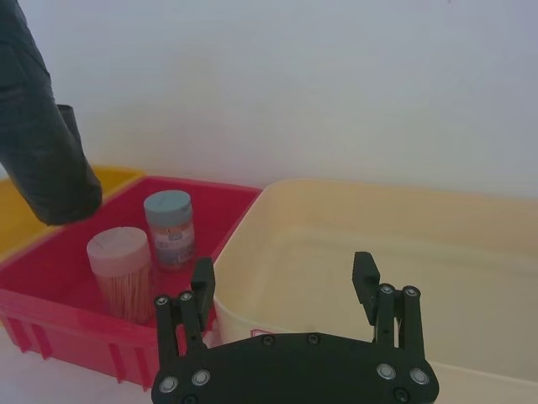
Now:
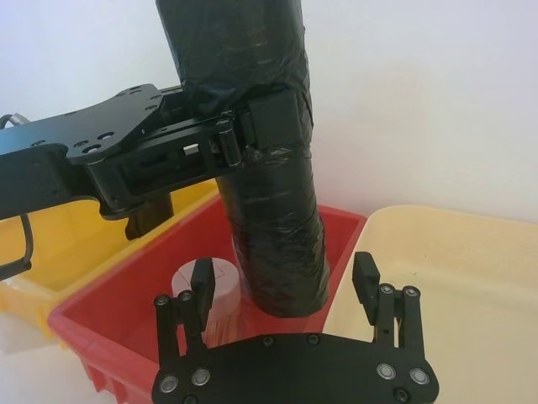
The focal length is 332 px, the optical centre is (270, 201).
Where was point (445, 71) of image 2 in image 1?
[312, 68]
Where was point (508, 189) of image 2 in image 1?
[369, 160]
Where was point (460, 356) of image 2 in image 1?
[333, 290]
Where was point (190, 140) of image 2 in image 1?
moved
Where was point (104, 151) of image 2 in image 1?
moved
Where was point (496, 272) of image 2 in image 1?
[366, 227]
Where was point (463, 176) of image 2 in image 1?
[336, 152]
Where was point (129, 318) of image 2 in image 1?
[51, 290]
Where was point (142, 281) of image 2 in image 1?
[62, 256]
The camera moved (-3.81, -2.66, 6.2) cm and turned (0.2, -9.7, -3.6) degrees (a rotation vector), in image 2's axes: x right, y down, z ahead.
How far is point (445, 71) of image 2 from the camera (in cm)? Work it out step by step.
Same point in image 1: (312, 68)
Lens distortion: small
Without the rotation = (312, 68) rotated by (-0.2, 9.7, 3.6) degrees = (380, 69)
Parallax in x = 380 - 445 = -65 px
Pixels from centre = 380 - 270 = 110 px
Depth = (focal length * move right - pixels from centre * move ahead) / parallax = (332 * (-3.81) - 110 * 6.2) / (-65) = (-1264.92 - 682) / (-65) = -1946.92 / (-65) = 30.0 cm
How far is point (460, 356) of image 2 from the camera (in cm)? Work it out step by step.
Same point in image 1: (333, 290)
Lens distortion: small
Without the rotation = (333, 290) rotated by (-0.2, 9.7, 3.6) degrees = (388, 301)
Parallax in x = 388 - 460 = -72 px
Pixels from centre = 388 - 270 = 118 px
Depth = (focal length * move right - pixels from centre * move ahead) / parallax = (332 * (-3.81) - 118 * 6.2) / (-72) = (-1264.92 - 731.6) / (-72) = -1996.52 / (-72) = 27.7 cm
